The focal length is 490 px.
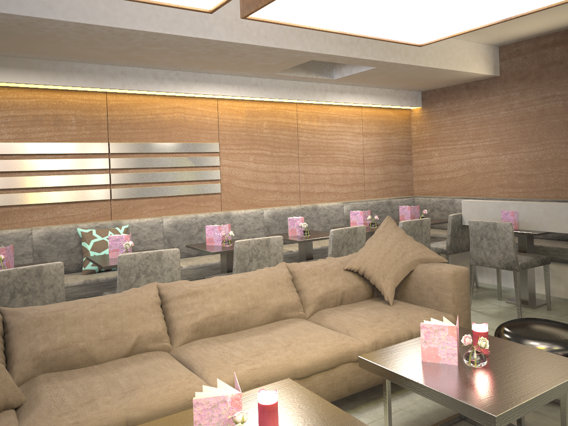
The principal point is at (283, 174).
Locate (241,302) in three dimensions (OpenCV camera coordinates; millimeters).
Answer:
(-222, 670, 2565)

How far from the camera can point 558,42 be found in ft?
15.8

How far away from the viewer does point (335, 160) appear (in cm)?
574

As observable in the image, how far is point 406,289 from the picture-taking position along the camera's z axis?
3044 millimetres

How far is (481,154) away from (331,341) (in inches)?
155

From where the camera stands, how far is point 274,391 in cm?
154

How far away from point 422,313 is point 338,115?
3357 millimetres

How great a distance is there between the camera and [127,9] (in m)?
3.16

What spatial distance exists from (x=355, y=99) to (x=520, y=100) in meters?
1.74

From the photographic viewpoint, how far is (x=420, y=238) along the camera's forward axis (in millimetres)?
4318

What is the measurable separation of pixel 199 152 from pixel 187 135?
200 mm

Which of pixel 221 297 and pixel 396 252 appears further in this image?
pixel 396 252

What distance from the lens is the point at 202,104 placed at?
15.8 ft

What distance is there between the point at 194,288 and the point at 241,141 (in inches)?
107

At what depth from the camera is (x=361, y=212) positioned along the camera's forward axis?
4724 millimetres

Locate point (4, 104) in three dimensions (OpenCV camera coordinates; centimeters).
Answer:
(-222, -55, 390)

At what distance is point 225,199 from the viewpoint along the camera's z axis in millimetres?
4946

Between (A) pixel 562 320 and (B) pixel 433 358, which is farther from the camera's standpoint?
(A) pixel 562 320

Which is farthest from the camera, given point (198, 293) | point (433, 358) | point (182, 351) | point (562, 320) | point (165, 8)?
point (562, 320)

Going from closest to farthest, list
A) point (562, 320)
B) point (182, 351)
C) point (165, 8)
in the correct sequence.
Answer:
point (182, 351), point (165, 8), point (562, 320)

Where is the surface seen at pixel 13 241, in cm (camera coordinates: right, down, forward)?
(-208, 51, 376)

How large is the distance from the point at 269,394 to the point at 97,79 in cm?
333

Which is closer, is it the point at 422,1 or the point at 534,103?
the point at 422,1
